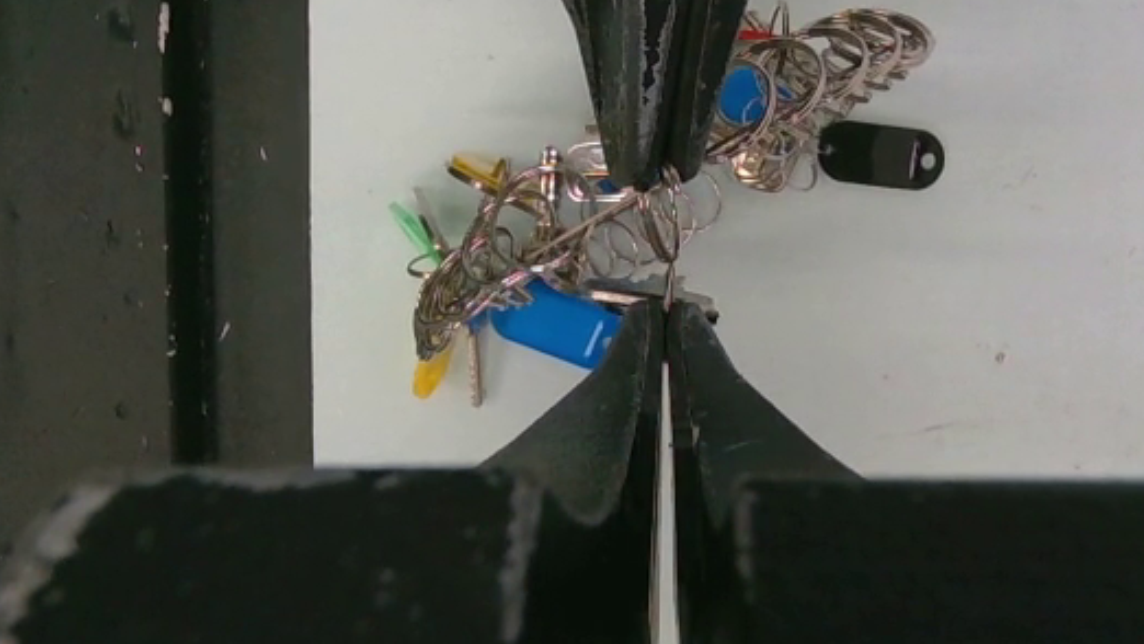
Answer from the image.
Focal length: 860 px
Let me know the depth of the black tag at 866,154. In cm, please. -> roughly 30.7 cm
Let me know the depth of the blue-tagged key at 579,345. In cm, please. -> roughly 28.5 cm
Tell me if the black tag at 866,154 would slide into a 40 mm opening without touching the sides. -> yep
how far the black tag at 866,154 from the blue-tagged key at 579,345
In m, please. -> roughly 0.122 m
